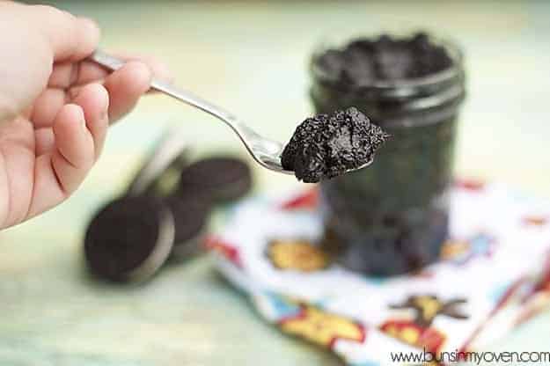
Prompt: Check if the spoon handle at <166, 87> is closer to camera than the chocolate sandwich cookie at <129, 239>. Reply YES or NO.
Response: YES

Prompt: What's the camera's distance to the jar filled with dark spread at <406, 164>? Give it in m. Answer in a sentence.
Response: Relative to the camera, the jar filled with dark spread at <406, 164> sits at a depth of 0.53 m.

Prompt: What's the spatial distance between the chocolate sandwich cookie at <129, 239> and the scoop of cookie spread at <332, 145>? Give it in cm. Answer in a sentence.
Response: Measured point to point, the chocolate sandwich cookie at <129, 239> and the scoop of cookie spread at <332, 145> are 14 cm apart.

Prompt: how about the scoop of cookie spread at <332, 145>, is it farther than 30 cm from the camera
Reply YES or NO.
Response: YES

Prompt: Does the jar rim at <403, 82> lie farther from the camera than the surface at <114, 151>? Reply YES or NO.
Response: NO

